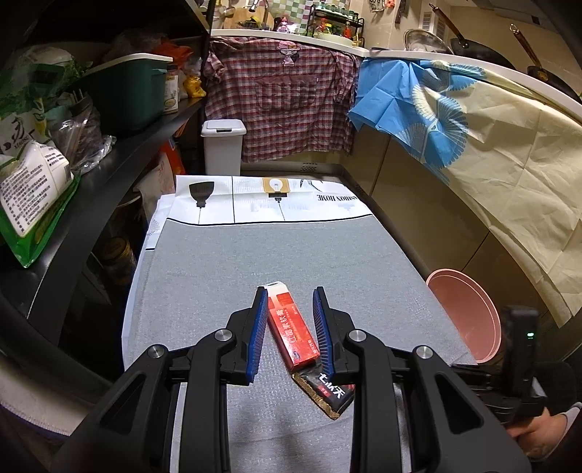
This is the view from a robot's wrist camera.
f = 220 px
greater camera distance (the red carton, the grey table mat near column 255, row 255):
grey table mat
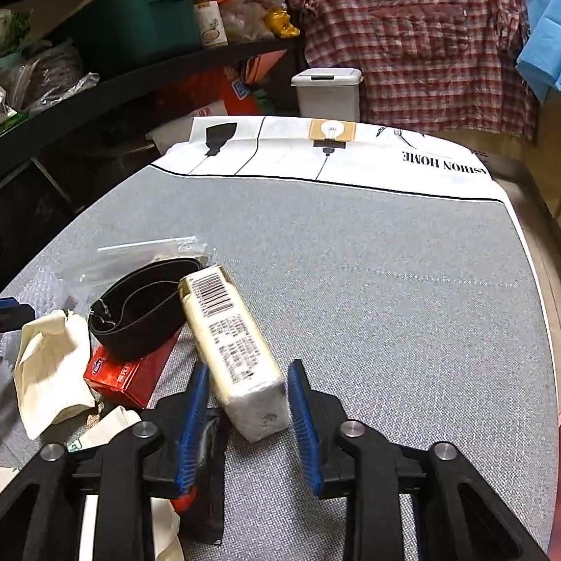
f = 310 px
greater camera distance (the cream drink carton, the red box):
red box
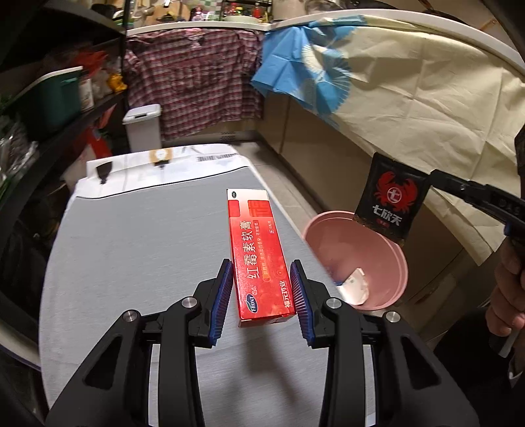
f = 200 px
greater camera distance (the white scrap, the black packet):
white scrap
